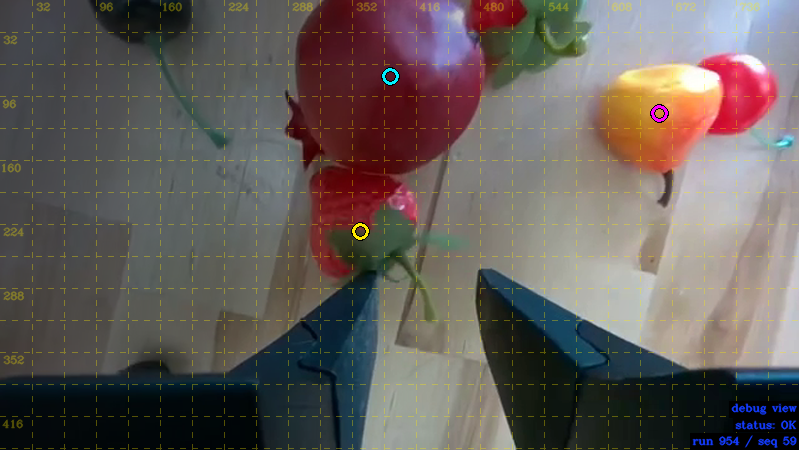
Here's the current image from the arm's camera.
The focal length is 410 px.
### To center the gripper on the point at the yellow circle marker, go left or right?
left

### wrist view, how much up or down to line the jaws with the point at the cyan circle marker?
5.4 centimeters up

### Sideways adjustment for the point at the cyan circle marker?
1.2 centimeters left

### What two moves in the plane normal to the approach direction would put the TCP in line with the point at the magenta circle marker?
6.5 centimeters right, 4.5 centimeters up

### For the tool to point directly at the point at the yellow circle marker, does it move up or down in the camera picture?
up

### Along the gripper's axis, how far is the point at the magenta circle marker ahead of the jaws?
2.4 centimeters

